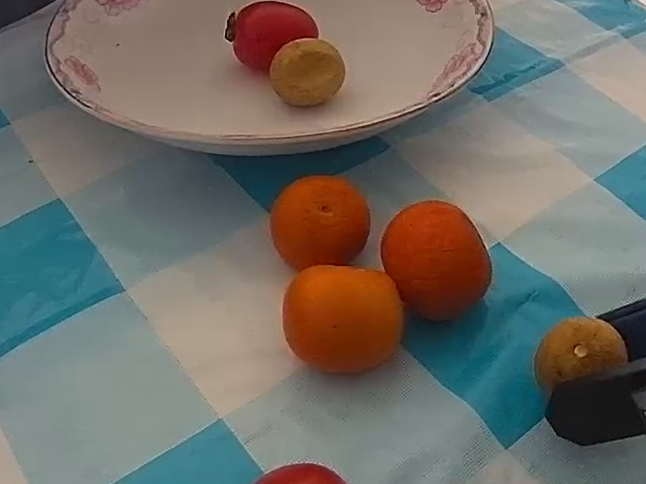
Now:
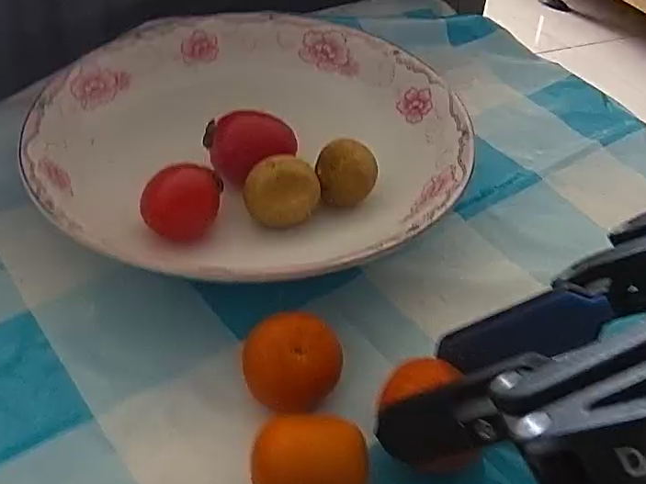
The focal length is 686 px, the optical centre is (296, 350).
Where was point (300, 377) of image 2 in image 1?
[328, 233]
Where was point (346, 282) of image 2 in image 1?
[373, 155]
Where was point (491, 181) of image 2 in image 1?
[513, 67]
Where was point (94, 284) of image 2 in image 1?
[123, 171]
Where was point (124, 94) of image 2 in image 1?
[147, 1]
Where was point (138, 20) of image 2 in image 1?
out of view
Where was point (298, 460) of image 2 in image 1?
[328, 306]
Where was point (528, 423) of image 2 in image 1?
moved
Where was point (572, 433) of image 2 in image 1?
moved
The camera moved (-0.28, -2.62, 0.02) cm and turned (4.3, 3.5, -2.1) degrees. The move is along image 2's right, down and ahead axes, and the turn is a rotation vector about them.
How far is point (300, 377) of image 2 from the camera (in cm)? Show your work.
In image 1: (328, 233)
Lens distortion: small
With the camera's turn undone = (328, 233) rotated by (-4.3, -3.5, 2.1) degrees = (289, 286)
Shift in y = 286 - 377 = -91 px
Pixels from centre = 286 - 350 = -64 px
Depth = (focal length * move down - pixels from centre * move ahead) / shift = (686 * (-2.62) - (-64) * 0.02) / (-91) = (-1797.32 - (-1.28)) / (-91) = -1796.04 / (-91) = 19.7 cm
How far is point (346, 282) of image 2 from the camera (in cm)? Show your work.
In image 1: (373, 155)
Lens distortion: too large to triangulate
Depth ~ 24.5 cm
